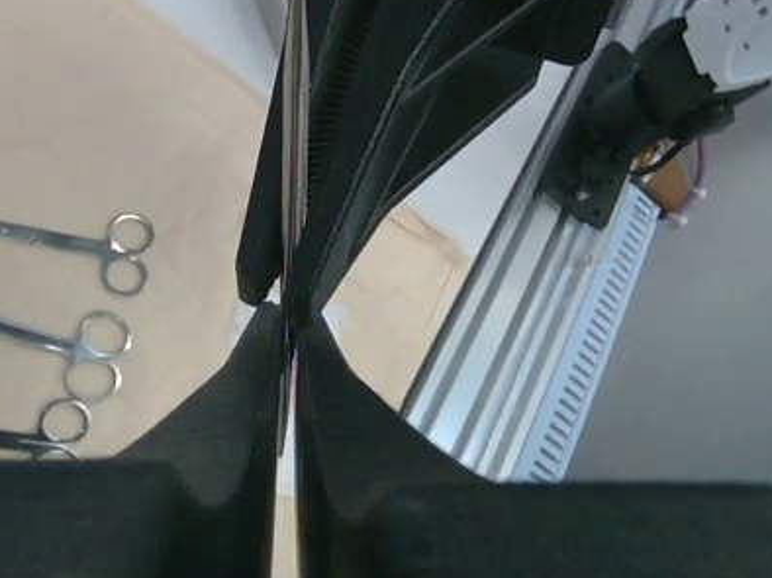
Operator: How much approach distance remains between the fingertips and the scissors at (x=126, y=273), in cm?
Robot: ~20.6 centimeters
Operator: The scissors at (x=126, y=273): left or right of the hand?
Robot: Left
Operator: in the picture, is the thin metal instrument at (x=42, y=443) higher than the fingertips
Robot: No
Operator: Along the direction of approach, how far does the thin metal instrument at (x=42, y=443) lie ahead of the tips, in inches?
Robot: ~4.0 inches
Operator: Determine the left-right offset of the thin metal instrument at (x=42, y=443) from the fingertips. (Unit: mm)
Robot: 139 millimeters left
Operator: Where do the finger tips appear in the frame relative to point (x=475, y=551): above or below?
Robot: Above
